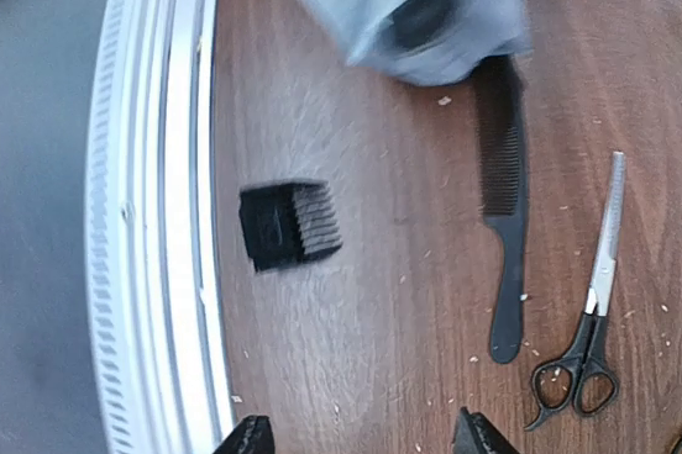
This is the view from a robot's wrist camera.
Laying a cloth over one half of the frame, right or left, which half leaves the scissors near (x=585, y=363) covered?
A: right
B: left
A
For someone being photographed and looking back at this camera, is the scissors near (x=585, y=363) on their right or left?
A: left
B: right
A
